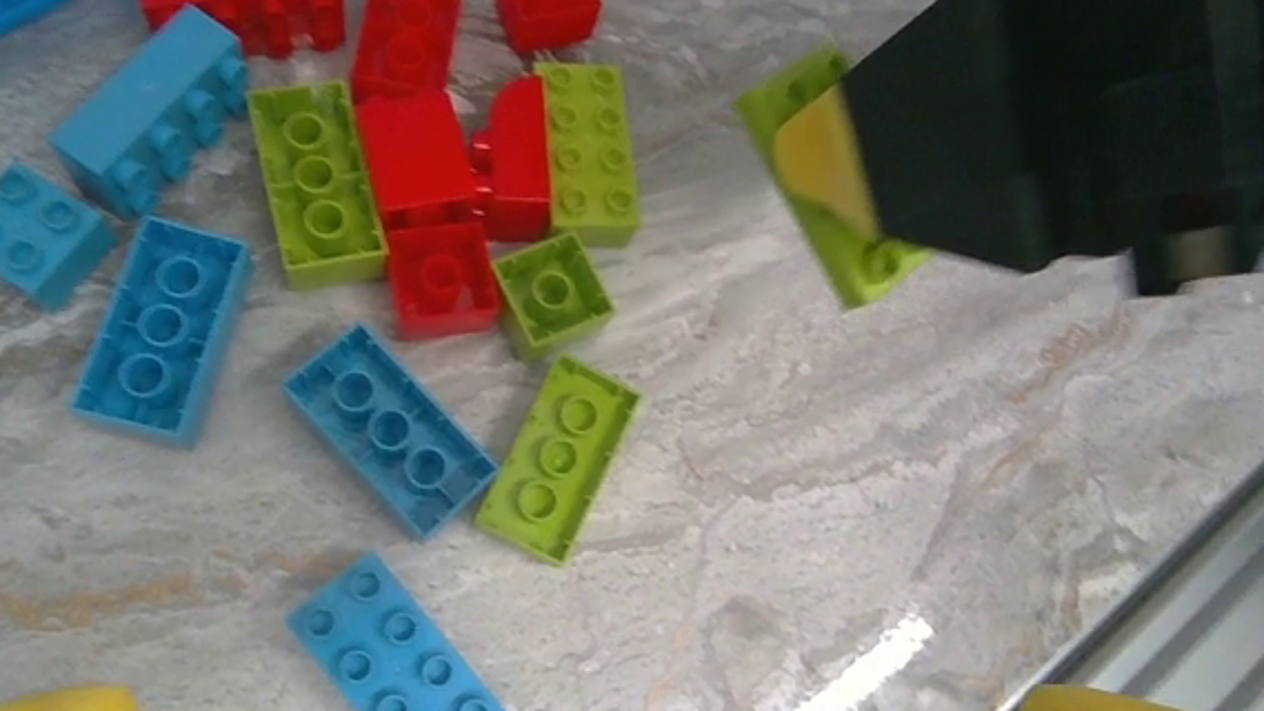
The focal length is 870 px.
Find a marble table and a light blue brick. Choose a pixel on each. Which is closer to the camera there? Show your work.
Marble table: at (845, 521), depth ≈ 31.1 cm
Light blue brick: at (400, 669), depth ≈ 24.8 cm
Depths: 24.8 < 31.1
Closer to the camera: light blue brick
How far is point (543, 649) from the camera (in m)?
0.277
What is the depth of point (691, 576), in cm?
29.4
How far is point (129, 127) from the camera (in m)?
0.260
